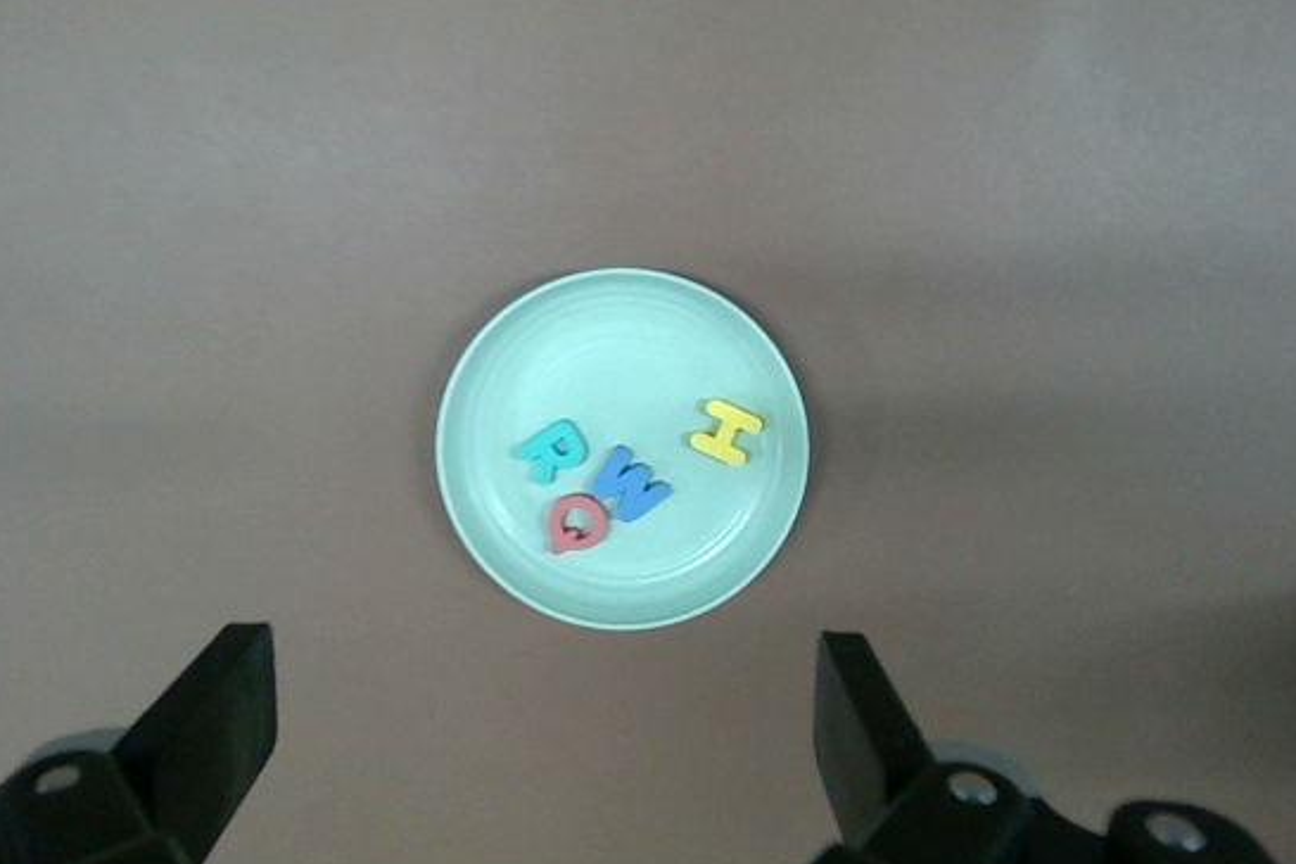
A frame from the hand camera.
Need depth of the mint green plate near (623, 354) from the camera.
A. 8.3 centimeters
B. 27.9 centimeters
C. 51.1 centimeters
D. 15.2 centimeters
C
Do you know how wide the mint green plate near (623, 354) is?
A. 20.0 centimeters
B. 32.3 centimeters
A
